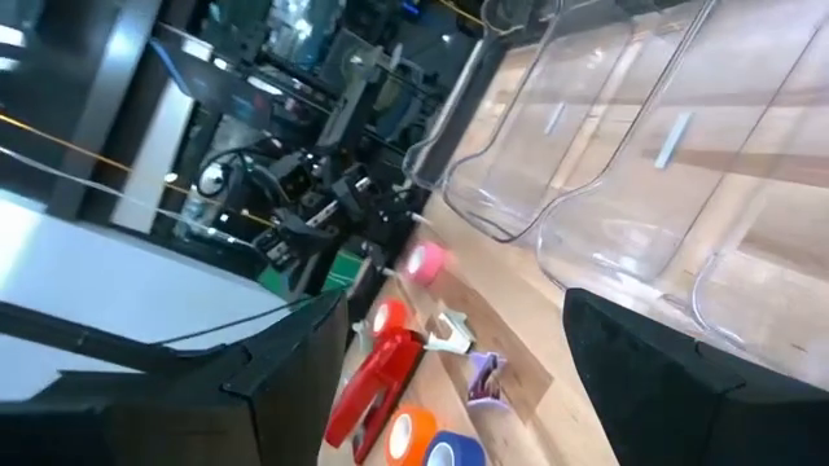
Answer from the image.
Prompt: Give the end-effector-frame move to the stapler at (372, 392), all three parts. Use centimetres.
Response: Left: 7.1 centimetres, then down: 30.3 centimetres, then forward: 31.3 centimetres.

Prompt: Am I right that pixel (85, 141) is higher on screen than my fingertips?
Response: Yes.

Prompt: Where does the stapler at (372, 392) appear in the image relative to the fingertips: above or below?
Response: Below.

